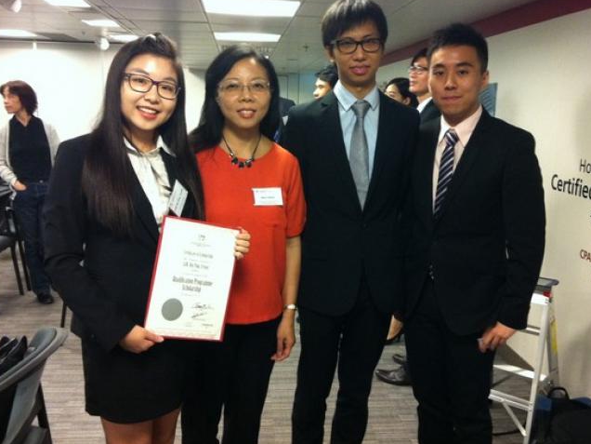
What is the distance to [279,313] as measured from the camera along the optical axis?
1.69 meters

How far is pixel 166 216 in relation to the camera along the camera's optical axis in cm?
135

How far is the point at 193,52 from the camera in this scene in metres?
8.96

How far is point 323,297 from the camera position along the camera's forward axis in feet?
5.88

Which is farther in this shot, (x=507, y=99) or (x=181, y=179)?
(x=507, y=99)

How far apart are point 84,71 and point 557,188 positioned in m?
9.55

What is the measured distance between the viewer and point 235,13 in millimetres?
5019

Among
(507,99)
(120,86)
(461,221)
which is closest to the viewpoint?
(120,86)

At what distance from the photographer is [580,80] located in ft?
9.40

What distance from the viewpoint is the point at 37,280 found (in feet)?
14.6

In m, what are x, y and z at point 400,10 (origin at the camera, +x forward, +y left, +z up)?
(4.25, -0.89, 1.80)

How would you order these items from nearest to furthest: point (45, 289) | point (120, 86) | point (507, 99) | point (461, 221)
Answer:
point (120, 86)
point (461, 221)
point (507, 99)
point (45, 289)

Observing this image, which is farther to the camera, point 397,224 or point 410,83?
point 410,83

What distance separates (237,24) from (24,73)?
20.8ft

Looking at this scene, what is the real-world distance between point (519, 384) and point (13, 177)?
416 cm

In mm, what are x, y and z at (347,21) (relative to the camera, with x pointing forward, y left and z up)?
(1700, -176, 679)

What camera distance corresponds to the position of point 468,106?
1.77 m

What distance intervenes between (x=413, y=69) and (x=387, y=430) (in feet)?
7.78

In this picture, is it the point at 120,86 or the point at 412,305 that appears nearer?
the point at 120,86

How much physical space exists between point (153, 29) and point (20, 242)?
3.45m

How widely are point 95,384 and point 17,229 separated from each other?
12.2ft

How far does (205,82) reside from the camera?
5.23ft

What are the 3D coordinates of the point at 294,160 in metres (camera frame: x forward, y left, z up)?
(1.70, 0.00, 0.21)
